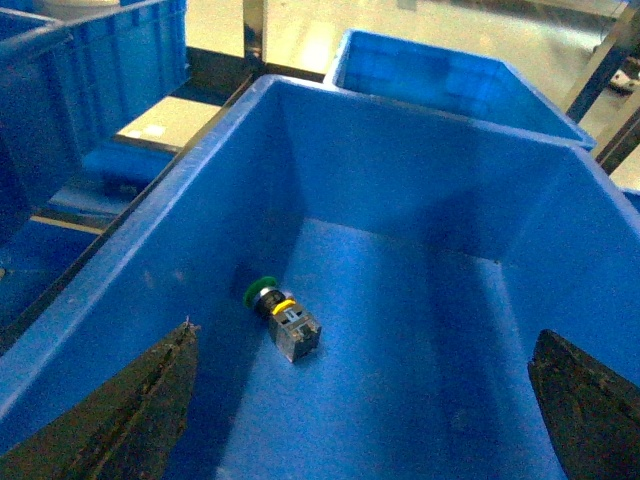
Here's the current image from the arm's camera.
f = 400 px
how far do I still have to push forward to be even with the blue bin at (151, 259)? 10.8 cm more.
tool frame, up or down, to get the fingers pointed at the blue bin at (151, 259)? It's down in the gripper's frame.
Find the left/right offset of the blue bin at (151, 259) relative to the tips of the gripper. My estimate is 10.7 cm left.
